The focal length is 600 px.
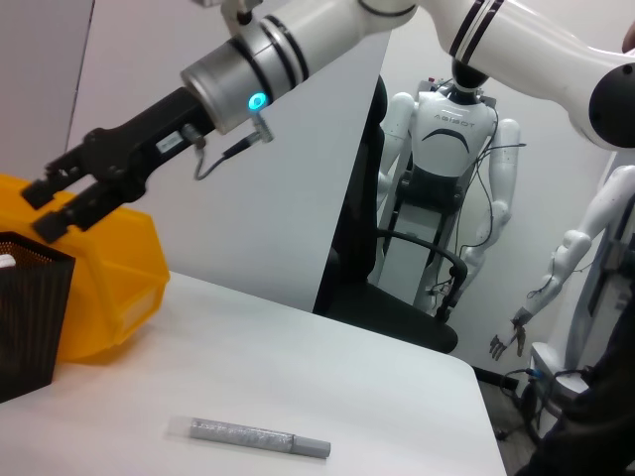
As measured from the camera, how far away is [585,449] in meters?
1.388

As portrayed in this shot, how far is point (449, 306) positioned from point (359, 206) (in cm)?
55.2

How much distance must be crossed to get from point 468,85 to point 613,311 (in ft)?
3.543

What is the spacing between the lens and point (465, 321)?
2940mm

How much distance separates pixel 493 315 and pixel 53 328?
2681 millimetres

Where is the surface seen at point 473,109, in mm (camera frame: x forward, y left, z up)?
(2310, -620, 499)

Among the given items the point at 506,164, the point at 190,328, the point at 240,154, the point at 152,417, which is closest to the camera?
the point at 152,417

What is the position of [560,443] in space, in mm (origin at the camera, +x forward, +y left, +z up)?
(1451, -593, -484)

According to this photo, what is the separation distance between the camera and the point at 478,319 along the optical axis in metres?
2.928

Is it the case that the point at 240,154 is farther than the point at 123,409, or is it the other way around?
the point at 240,154

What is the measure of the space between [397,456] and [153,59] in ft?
2.033

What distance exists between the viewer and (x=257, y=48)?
0.477m

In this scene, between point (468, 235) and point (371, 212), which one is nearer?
point (371, 212)

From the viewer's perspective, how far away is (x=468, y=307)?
2.920 metres

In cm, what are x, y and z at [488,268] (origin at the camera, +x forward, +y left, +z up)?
(286.0, -83.9, -13.1)

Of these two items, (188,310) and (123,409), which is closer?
(123,409)

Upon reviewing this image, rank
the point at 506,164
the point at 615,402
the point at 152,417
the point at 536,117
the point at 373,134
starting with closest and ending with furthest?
the point at 152,417 → the point at 615,402 → the point at 373,134 → the point at 506,164 → the point at 536,117

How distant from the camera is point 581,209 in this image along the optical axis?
2.752 meters

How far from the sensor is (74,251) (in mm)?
500

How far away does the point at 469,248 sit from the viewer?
2.363m

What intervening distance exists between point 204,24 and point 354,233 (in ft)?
4.258

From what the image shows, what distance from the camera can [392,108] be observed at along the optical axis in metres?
2.433

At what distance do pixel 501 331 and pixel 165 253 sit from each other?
206.2 centimetres
